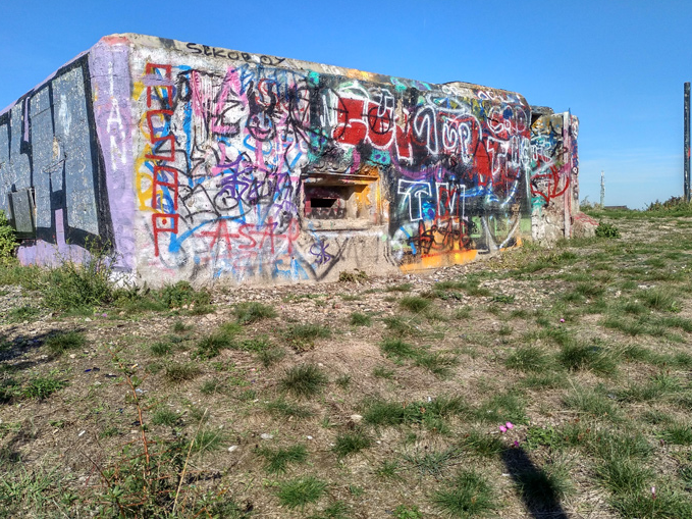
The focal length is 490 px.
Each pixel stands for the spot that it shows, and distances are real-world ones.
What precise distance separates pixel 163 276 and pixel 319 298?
1.98m

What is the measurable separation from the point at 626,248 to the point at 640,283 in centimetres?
302

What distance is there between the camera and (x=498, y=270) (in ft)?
27.6

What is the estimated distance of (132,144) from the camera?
5919mm

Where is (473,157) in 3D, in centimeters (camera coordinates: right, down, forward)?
(239, -192, 933)

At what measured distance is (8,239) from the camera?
906cm

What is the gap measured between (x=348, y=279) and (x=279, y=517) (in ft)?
17.4

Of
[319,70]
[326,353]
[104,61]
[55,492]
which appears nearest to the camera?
[55,492]

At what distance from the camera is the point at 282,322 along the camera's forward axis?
5.08 meters

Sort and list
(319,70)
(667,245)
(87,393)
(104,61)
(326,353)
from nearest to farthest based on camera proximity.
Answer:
1. (87,393)
2. (326,353)
3. (104,61)
4. (319,70)
5. (667,245)

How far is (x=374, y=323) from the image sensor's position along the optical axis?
5142 mm

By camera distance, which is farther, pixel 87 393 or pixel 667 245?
pixel 667 245

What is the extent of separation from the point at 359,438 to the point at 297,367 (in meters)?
0.95

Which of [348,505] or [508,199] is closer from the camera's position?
[348,505]

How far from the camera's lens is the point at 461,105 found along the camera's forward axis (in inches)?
357

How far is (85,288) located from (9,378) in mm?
2273

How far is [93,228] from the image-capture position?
6.50 meters

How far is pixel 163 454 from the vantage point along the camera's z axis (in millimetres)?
2330

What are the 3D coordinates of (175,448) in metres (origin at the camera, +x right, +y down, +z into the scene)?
(-0.93, 1.03, 2.67)

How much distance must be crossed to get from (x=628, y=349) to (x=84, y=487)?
13.2ft

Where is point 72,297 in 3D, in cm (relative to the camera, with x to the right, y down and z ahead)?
(-316, 43, 558)

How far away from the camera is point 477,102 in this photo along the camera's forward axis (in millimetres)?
9377

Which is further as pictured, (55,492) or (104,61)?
(104,61)
